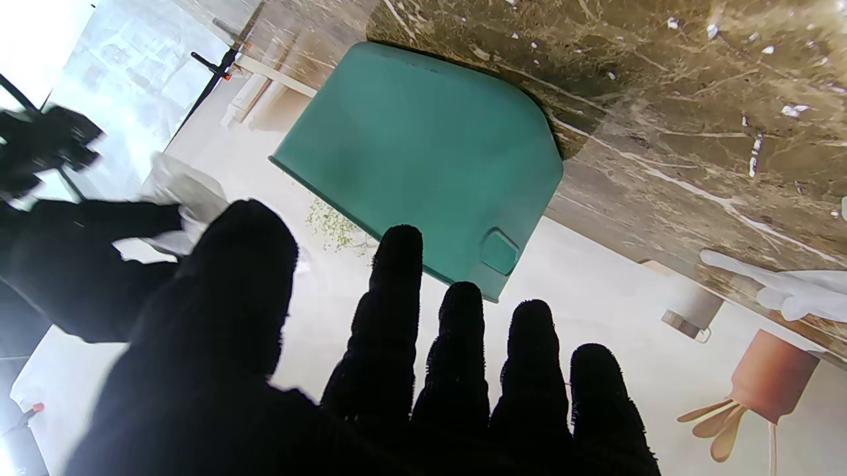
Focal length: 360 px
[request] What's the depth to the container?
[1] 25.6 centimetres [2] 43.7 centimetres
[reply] [1]
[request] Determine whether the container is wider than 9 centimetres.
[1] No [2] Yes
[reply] [2]
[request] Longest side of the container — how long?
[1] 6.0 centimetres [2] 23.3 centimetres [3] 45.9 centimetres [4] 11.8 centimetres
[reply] [2]
